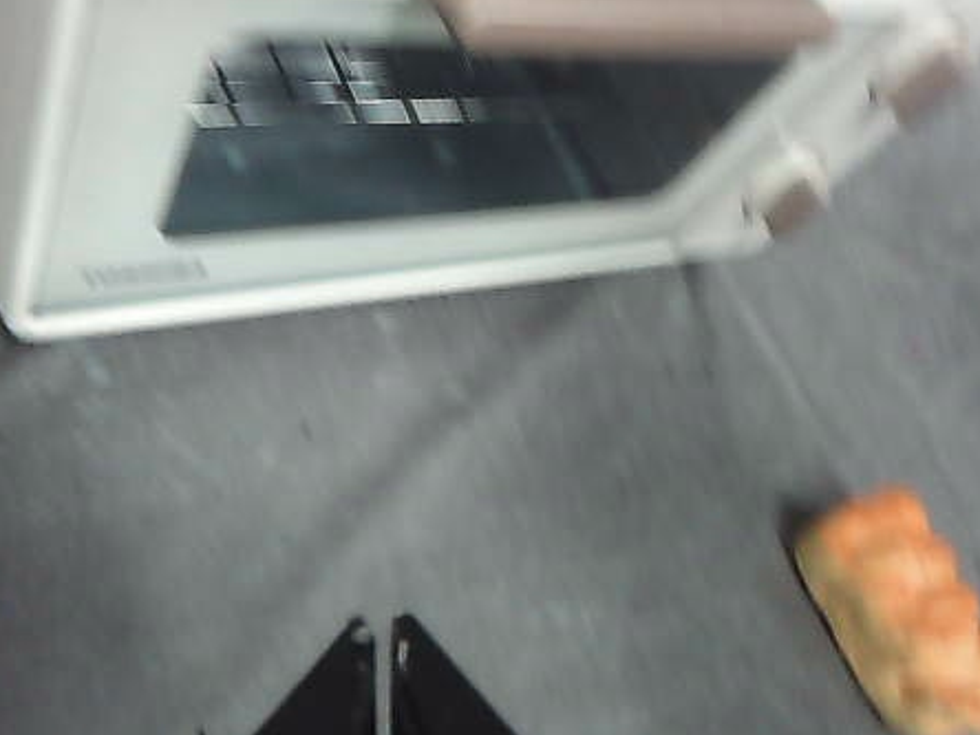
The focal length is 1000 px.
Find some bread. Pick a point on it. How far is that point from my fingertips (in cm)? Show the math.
Where the fingertips would meet: pixel (385, 609), depth ≈ 13.3 cm
Bread: pixel (917, 616), depth ≈ 40.3 cm
Forward = object depth − fingertip depth = 40.3 − 13.3 = 27.0 cm
Right of the fingertips ≈ 21.2 cm
Down from the fingertips ≈ 5.7 cm
Total distance = √(forward² + right² + down²) = √(27.0² + 21.2² + 5.7²) = 34.8 cm
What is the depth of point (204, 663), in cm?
32.8
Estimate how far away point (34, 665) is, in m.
0.308
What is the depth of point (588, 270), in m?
0.463
